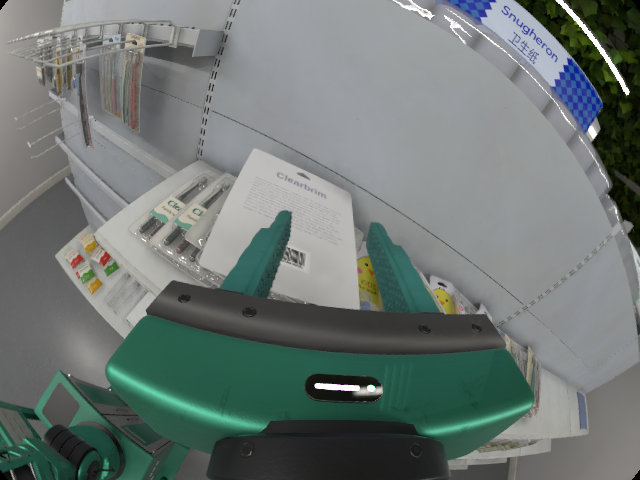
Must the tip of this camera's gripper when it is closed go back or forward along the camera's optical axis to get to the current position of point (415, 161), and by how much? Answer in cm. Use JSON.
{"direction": "forward", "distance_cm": 14.6}

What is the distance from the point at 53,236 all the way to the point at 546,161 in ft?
8.841

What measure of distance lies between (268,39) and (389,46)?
0.199 meters

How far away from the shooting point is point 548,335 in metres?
0.458

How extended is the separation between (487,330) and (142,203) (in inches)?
19.60

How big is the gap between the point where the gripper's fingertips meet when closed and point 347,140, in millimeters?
230

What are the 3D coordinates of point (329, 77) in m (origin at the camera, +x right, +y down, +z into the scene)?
(0.015, -0.256, 0.313)

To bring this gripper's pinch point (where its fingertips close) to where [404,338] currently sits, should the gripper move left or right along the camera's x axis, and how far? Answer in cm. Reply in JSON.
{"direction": "right", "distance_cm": 1.8}

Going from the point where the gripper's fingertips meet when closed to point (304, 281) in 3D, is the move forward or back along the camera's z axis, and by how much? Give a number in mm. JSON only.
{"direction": "forward", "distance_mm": 53}

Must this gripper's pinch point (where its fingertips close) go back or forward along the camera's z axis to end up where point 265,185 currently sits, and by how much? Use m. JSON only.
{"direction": "forward", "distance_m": 0.113}

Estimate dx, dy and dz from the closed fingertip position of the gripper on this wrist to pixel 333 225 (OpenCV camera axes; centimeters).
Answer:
(1.1, -1.1, 13.8)

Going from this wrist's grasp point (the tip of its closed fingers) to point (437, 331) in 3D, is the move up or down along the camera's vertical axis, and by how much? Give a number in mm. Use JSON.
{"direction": "down", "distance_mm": 41}

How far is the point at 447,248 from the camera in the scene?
430 millimetres

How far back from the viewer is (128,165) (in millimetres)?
607

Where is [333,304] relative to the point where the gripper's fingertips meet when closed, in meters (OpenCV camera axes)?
(0.007, 0.083, 0.054)

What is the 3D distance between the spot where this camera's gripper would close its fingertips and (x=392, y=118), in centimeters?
23.8

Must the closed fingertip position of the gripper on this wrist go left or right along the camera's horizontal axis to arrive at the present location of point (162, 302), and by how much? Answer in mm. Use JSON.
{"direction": "left", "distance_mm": 62}

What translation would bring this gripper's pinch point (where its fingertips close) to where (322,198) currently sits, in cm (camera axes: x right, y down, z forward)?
(-0.5, -5.6, 16.4)

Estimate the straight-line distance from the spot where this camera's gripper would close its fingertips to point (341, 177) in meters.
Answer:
0.237

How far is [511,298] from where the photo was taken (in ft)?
1.441
